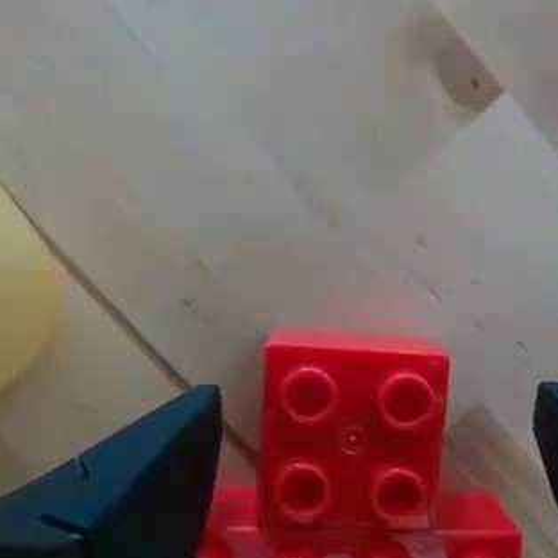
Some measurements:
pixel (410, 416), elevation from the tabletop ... 0.020m.
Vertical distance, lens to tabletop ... 0.118m.
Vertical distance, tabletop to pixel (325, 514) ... 0.020m.
